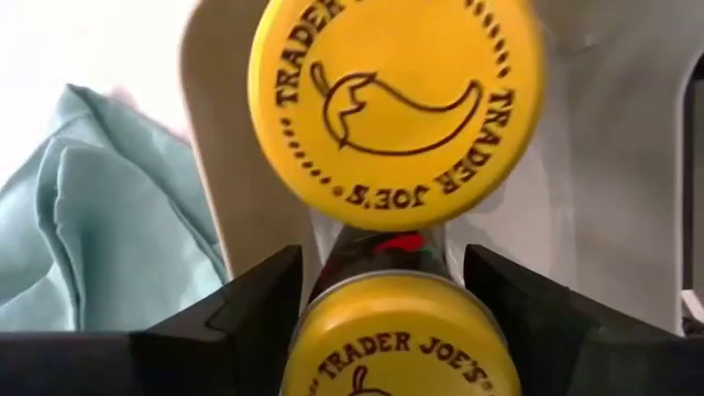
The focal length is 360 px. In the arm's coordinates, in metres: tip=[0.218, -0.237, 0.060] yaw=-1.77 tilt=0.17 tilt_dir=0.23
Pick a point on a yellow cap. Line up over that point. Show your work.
Yellow cap: at (397, 339)
Spot straight below the gripper: (387, 263)
Gap right in the picture: about 0.001 m
Gap up in the picture: about 0.006 m (measured in the arm's xy plane; from this camera angle, the point appears below the landing spot)
Picture right, in the arm's axes = (cos(yaw), sin(yaw)) = (cos(-1.77), sin(-1.77)) = (-0.198, -0.980)
Picture up, in the arm's axes = (-sin(yaw), cos(yaw)) = (0.980, -0.198)
Move = gap right * picture right + gap up * picture up = 0.001 * (-0.198, -0.980) + 0.006 * (0.980, -0.198) = (0.006, -0.002) m
Goal = tip + move = (0.218, -0.237) + (0.006, -0.002) = (0.224, -0.239) m
Length of the move = sqrt(0.006^2 + (-0.002)^2) = 0.006 m
Lined up before the move (within 0.02 m)? 0.006 < 0.02, so yes
